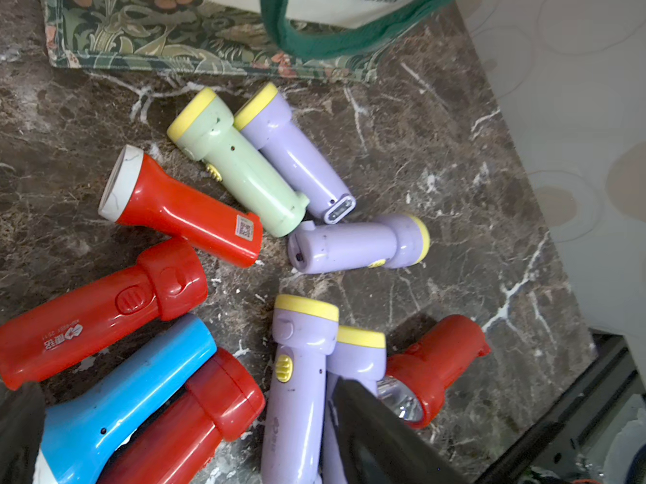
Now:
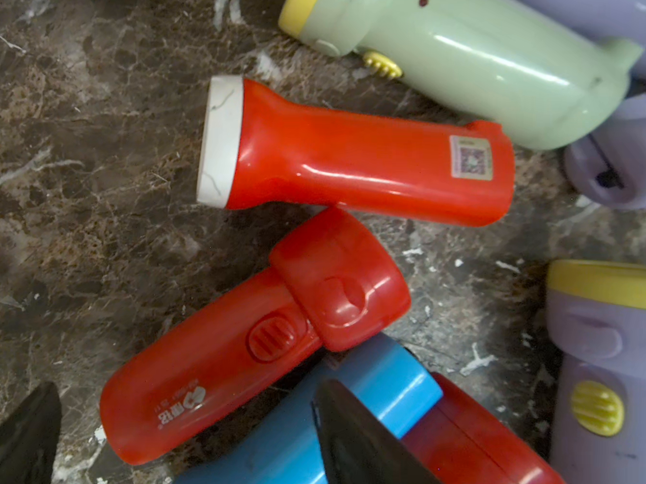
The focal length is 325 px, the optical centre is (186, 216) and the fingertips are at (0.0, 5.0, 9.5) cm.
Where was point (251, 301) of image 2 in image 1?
[122, 278]
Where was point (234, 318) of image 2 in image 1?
[110, 288]
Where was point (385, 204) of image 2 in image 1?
[202, 241]
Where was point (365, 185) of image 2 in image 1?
[195, 228]
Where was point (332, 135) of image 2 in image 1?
[184, 198]
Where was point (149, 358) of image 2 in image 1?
[42, 309]
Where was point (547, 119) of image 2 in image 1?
[276, 220]
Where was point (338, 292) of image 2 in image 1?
[173, 275]
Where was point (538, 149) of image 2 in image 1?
[275, 236]
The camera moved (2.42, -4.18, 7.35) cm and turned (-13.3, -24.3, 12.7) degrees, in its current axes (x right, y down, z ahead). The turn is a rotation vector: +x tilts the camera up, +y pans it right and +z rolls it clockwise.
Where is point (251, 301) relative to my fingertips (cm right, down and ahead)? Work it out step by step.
In image 1: (122, 278)
Lens distortion: small
With the camera's turn undone = (122, 278) rotated by (13.3, 24.3, -12.7) degrees = (268, 199)
Disparity in y = 199 - 301 = -102 px
Pixels from centre = 199 - 216 = -17 px
Depth = (focal length * move down - pixels from centre * move ahead) / disparity = (325 * (-4.18) - (-17) * 7.35) / (-102) = (-1358.5 - (-124.95)) / (-102) = -1233.55 / (-102) = 12.1 cm
Right of the camera ~ 2.4 cm
Down from the camera ~ 3.0 cm
From the fingertips = (right, down, depth) - fingertips = (2.4, 3.0, 12.1) - (0.0, 5.0, 9.5) = (2.4, -2.0, 2.6) cm
Between the fingers? no
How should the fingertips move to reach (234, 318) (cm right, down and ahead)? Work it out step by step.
In image 1: (110, 288)
Lens distortion: small
With the camera's turn undone = (110, 288) rotated by (13.3, 24.3, -12.7) degrees = (259, 210)
Disparity in y = 210 - 318 = -108 px
Pixels from centre = 210 - 216 = -6 px
Depth = (focal length * move down - pixels from centre * move ahead) / disparity = (325 * (-4.18) - (-6) * 7.35) / (-108) = (-1358.5 - (-44.1)) / (-108) = -1314.4 / (-108) = 12.2 cm
Right of the camera ~ 1.8 cm
Down from the camera ~ 3.6 cm
From the fingertips = (right, down, depth) - fingertips = (1.8, 3.6, 12.2) - (0.0, 5.0, 9.5) = (1.8, -1.4, 2.7) cm
Between the fingers? no
